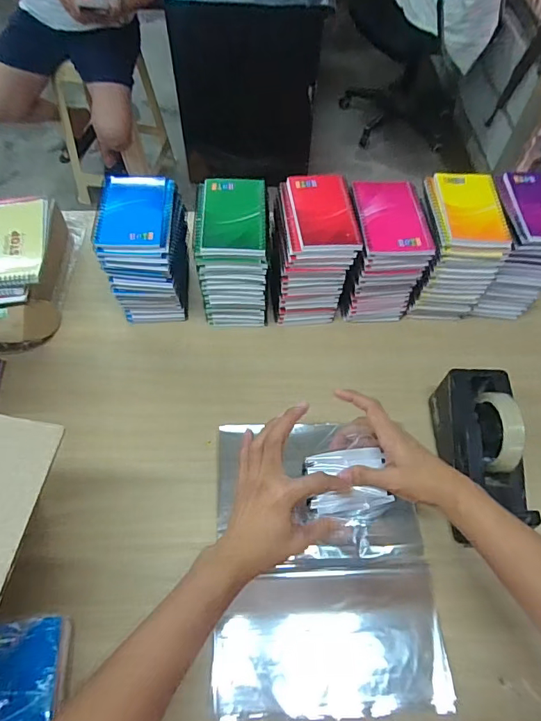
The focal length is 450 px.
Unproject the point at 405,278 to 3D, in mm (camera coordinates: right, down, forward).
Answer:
(199, -122, 660)

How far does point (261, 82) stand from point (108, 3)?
2.596 feet

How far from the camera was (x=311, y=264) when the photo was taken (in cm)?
60.2

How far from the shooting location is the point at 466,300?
0.700 metres

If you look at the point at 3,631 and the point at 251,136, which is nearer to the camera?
the point at 3,631

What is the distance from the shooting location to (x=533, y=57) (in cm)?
209.2

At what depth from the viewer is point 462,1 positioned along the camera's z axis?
84.32 inches

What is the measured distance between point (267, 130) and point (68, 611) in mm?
2269

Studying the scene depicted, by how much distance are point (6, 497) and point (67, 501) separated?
0.302 m

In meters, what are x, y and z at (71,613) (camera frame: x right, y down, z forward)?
(-0.230, 0.292, 0.518)

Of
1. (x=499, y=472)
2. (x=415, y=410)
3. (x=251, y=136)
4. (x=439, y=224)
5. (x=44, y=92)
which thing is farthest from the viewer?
(x=251, y=136)

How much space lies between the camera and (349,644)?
1.709 ft

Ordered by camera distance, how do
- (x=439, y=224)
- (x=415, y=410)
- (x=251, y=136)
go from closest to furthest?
(x=439, y=224)
(x=415, y=410)
(x=251, y=136)

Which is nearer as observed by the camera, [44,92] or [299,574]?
[299,574]

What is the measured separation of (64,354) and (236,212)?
1.112ft

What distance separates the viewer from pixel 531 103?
82.49 inches

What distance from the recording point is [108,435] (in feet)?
2.101

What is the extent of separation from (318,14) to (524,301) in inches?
69.13

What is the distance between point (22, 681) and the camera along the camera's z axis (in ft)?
1.456

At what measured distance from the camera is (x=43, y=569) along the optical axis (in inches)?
20.95

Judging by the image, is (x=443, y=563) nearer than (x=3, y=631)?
No

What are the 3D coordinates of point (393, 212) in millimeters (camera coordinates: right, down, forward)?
(170, -204, 615)

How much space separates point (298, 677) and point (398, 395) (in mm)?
390
